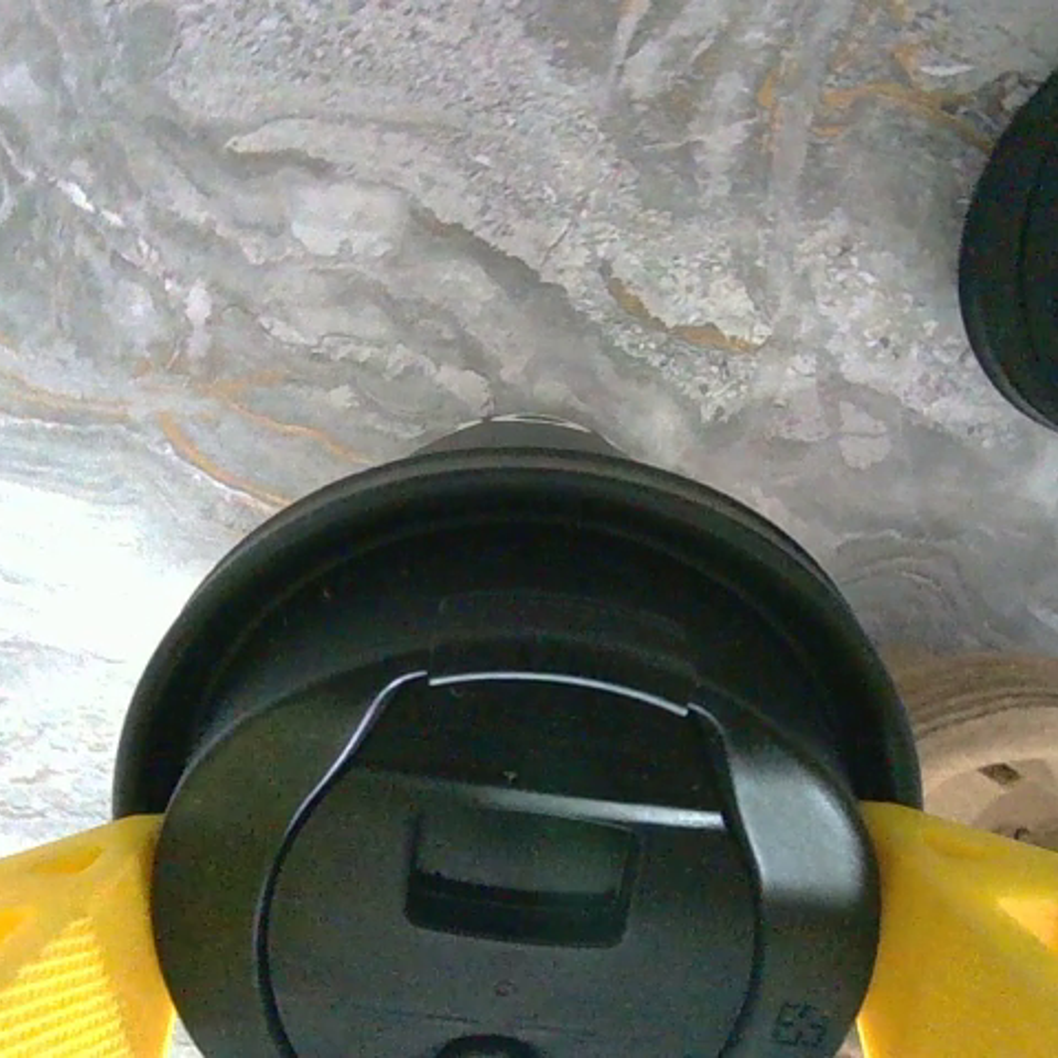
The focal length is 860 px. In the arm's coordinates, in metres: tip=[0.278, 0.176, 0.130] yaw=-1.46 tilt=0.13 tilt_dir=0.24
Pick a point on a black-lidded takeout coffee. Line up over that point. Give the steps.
Black-lidded takeout coffee: pixel (521, 662)
Spot straight below the gripper: (510, 855)
Offset right in the image ~ 0.001 m
Offset up in the image ~ 0.029 m
Image right, in the arm's axes = (cos(yaw), sin(yaw)) = (cos(-1.46), sin(-1.46)) = (0.111, -0.994)
Image up, in the arm's axes = (-sin(yaw), cos(yaw)) = (0.994, 0.111)
Move = offset right * image right + offset up * image up = 0.001 * (0.111, -0.994) + 0.029 * (0.994, 0.111) = (0.029, 0.002) m
Goal = tip + move = (0.278, 0.176) + (0.029, 0.002) = (0.307, 0.178) m
Distance to move = sqrt(0.029**2 + 0.002**2) = 0.029 m
Lined up before moving (within 0.02 m)? 0.029 >= 0.02, so no
